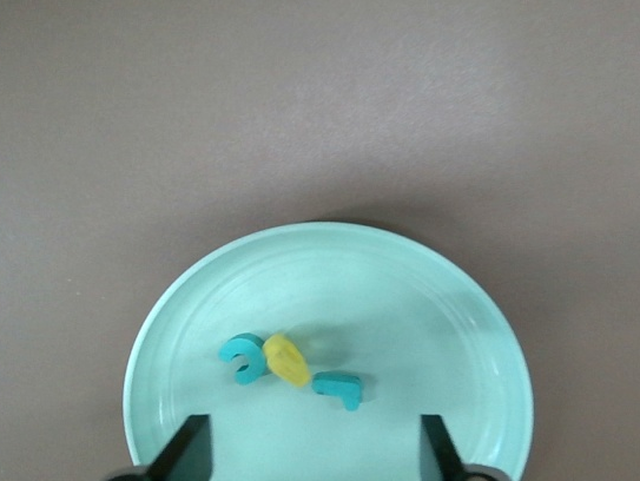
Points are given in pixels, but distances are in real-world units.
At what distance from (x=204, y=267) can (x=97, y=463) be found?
0.140 metres

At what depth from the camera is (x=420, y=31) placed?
21.1cm

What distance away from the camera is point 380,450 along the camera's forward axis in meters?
0.236

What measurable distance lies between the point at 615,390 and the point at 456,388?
86 millimetres

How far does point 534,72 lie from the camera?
8.25 inches

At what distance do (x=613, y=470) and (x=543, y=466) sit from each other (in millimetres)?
38

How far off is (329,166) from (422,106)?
0.052 metres

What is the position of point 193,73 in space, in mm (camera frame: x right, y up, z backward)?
(-59, 79, -222)

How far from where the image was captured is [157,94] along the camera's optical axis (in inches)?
8.85

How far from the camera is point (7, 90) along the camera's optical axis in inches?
9.05

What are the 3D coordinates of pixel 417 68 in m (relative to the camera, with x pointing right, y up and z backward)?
(0.046, 0.080, -0.214)

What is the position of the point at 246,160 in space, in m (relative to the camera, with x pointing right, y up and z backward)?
(-0.035, 0.038, -0.226)

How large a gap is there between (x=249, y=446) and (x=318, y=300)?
90 mm

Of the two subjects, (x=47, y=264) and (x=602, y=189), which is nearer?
(x=602, y=189)

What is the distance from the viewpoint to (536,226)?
0.219 metres

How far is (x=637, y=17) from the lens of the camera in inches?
7.98

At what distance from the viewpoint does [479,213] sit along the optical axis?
22.1 cm

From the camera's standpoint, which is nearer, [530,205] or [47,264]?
[530,205]

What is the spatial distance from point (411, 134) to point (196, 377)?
16.3 cm

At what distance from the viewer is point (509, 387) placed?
0.214 m
